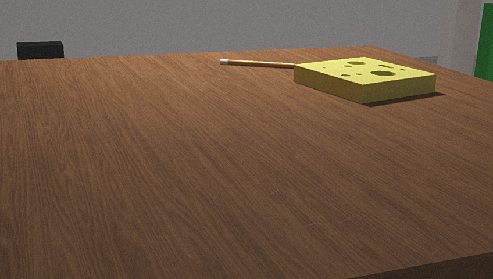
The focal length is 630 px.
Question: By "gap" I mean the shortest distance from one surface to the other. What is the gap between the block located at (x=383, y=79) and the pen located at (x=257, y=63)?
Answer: 65mm.

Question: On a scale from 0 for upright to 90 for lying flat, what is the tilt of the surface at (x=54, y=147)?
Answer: 90 deg.

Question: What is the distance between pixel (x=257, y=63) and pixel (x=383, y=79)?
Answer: 245mm.

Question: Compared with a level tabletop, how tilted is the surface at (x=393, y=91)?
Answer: 90 deg.

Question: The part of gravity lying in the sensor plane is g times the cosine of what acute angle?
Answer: 18 deg.

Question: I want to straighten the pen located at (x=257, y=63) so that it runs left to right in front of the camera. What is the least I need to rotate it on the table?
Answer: 10 deg.

